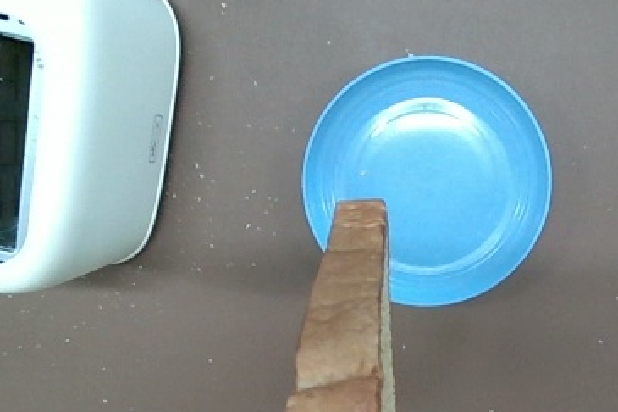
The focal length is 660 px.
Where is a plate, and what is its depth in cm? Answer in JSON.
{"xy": [434, 138], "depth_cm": 53.0}
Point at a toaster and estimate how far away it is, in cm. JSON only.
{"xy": [24, 82], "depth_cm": 41.4}
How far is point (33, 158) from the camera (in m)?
0.390
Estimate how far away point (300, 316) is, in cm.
57.6
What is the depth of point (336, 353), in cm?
13.6
